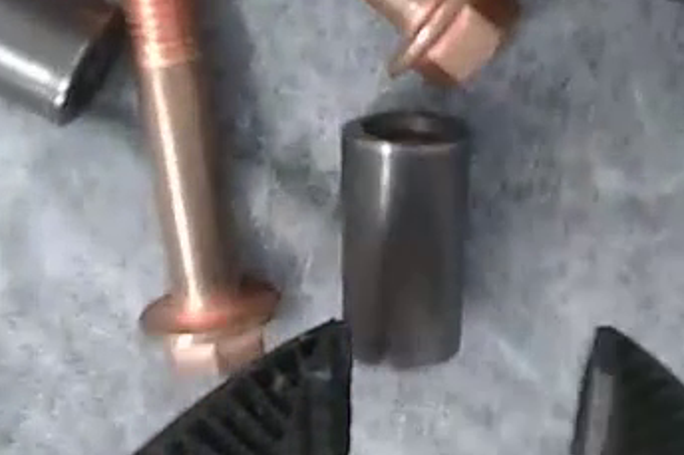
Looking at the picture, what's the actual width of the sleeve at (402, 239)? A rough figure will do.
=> Maybe 2 cm.
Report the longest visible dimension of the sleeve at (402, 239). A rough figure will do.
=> That's around 4 cm.
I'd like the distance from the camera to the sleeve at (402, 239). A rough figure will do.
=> 12 cm or so.
